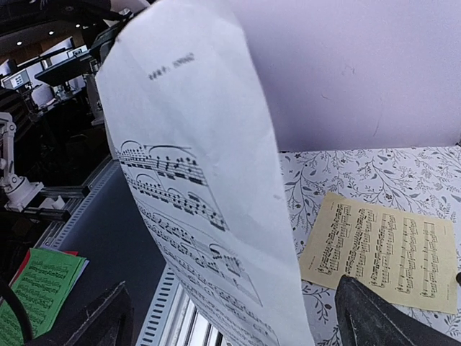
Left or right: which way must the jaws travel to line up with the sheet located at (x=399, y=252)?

right

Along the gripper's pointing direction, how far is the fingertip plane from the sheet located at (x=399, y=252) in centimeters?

18.9

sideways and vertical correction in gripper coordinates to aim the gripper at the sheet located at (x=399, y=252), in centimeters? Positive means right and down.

29.5, 18.9

